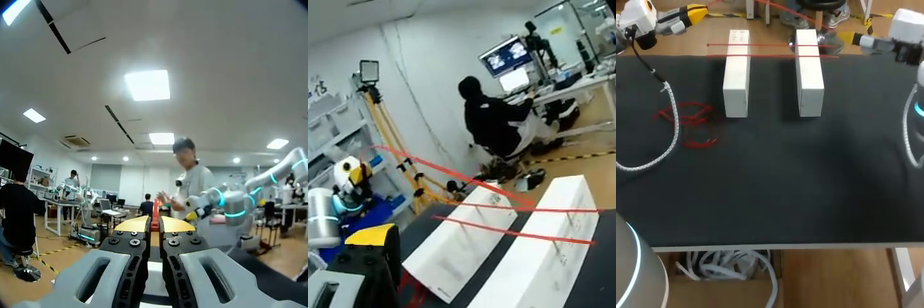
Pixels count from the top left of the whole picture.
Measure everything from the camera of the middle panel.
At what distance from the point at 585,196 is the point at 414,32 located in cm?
327.8

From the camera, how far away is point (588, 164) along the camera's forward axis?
177.6cm

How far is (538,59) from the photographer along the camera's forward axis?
2.794m

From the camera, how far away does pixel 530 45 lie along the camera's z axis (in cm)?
279.2

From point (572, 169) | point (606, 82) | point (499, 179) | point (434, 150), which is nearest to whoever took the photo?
point (606, 82)

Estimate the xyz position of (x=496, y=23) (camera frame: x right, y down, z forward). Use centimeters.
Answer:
(59.6, -278.2, 396.5)

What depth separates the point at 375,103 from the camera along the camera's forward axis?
6.947ft

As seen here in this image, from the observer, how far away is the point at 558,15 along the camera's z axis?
433.7 centimetres

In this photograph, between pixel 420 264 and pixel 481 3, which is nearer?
pixel 420 264

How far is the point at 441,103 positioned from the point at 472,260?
2.740 metres

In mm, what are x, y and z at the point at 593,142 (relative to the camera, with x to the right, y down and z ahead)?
(1435, -109, 2047)

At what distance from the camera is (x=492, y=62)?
7.988ft

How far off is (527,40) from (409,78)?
183.1 cm

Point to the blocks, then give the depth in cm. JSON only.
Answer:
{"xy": [532, 280], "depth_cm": 20.7}

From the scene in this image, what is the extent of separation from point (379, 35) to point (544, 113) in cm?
268.8

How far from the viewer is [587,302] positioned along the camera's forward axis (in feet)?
0.705

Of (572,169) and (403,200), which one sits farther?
(403,200)

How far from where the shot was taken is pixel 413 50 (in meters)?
2.798
